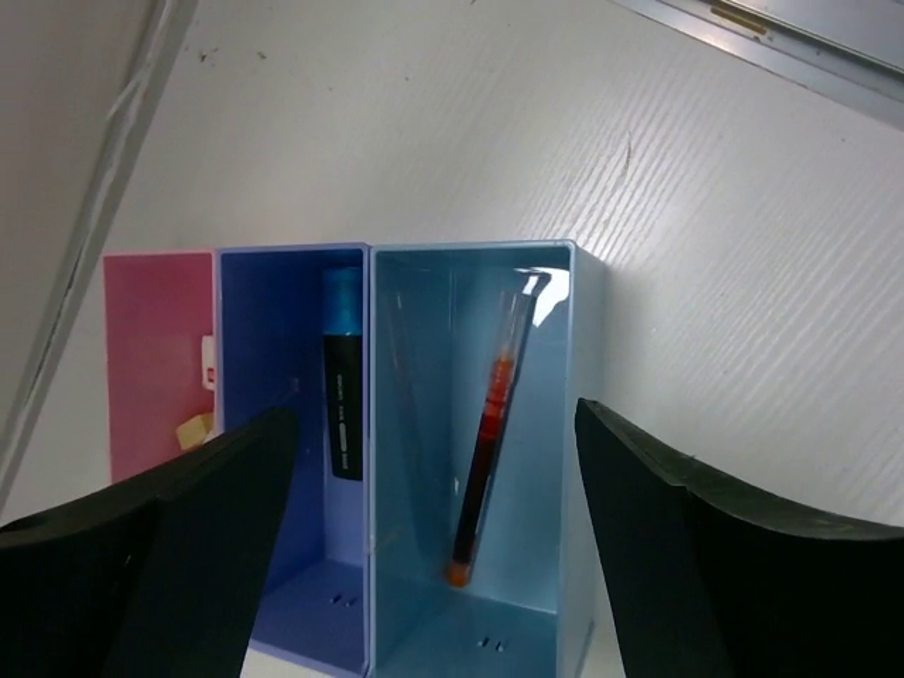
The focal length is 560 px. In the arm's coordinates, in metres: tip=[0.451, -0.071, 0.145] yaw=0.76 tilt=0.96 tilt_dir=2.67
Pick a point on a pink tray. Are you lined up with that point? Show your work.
Pink tray: pixel (150, 325)
Going straight down, the gripper lands at: (548, 387)
Error right in the image ≈ -0.185 m
Error up in the image ≈ 0.031 m
Image right, in the arm's axes = (cos(yaw), sin(yaw)) = (cos(0.76), sin(0.76)) = (0.725, 0.689)
Image up, in the arm's axes = (-sin(yaw), cos(yaw)) = (-0.689, 0.725)
Move = error right · image right + error up · image up = -0.185 · (0.725, 0.689) + 0.031 · (-0.689, 0.725) = (-0.155, -0.105) m
Target = tip + move = (0.451, -0.071) + (-0.155, -0.105) = (0.296, -0.176) m
Length of the move = √((-0.155)² + (-0.105)²) = 0.187 m
Lined up (within 0.02 m)? 0.187 ≥ 0.02, so no
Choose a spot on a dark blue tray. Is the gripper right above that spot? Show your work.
Dark blue tray: pixel (269, 355)
Going straight down, the gripper lands at: (548, 387)
Error right in the image ≈ -0.116 m
Error up in the image ≈ 0.015 m
Image right, in the arm's axes = (cos(yaw), sin(yaw)) = (cos(0.76), sin(0.76)) = (0.725, 0.689)
Image up, in the arm's axes = (-sin(yaw), cos(yaw)) = (-0.689, 0.725)
Move = error right · image right + error up · image up = -0.116 · (0.725, 0.689) + 0.015 · (-0.689, 0.725) = (-0.094, -0.069) m
Target = tip + move = (0.451, -0.071) + (-0.094, -0.069) = (0.357, -0.140) m
Length of the move = √((-0.094)² + (-0.069)²) = 0.117 m
Lined up (within 0.02 m)? 0.117 ≥ 0.02, so no
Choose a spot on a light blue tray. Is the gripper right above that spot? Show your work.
Light blue tray: pixel (425, 355)
Going straight down, the gripper lands at: (548, 387)
Error right in the image ≈ -0.045 m
Error up in the image ≈ 0.015 m
Image right, in the arm's axes = (cos(yaw), sin(yaw)) = (cos(0.76), sin(0.76)) = (0.725, 0.689)
Image up, in the arm's axes = (-sin(yaw), cos(yaw)) = (-0.689, 0.725)
Move = error right · image right + error up · image up = -0.045 · (0.725, 0.689) + 0.015 · (-0.689, 0.725) = (-0.043, -0.020) m
Target = tip + move = (0.451, -0.071) + (-0.043, -0.020) = (0.408, -0.091) m
Length of the move = √((-0.043)² + (-0.020)²) = 0.047 m
Lined up (within 0.02 m)? 0.047 ≥ 0.02, so no
